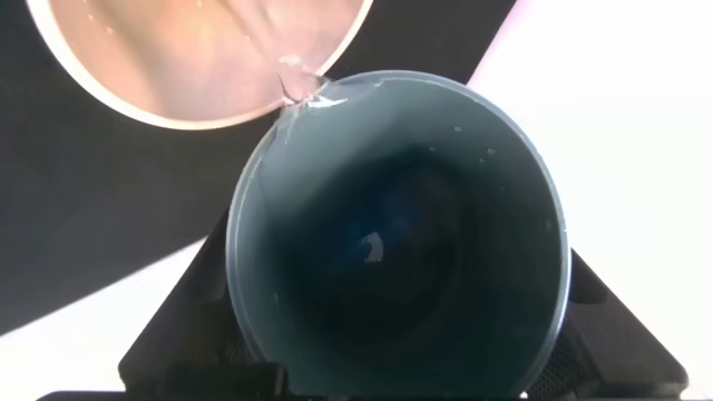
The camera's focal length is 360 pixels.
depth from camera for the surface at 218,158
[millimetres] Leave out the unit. 295
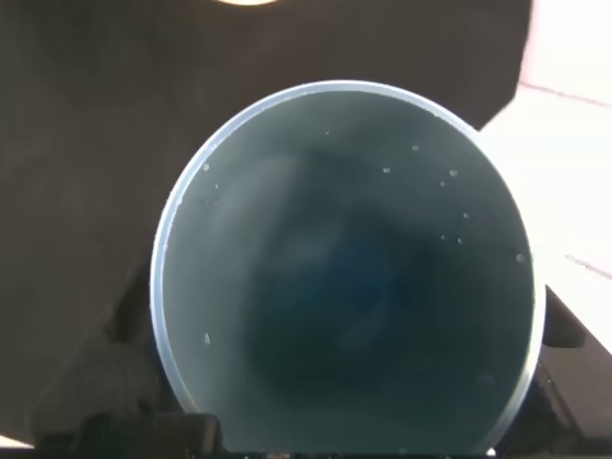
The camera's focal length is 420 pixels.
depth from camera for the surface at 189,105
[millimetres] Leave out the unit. 239
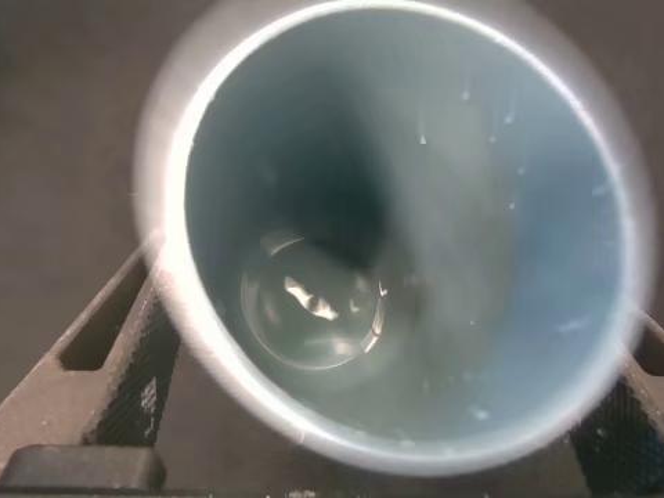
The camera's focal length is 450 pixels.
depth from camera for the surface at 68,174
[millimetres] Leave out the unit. 157
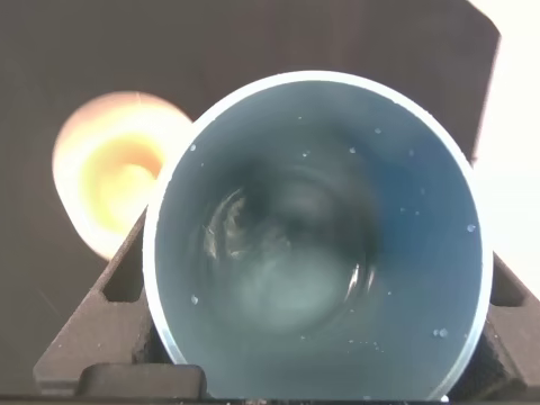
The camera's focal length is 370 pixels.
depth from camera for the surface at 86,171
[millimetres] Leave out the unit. 194
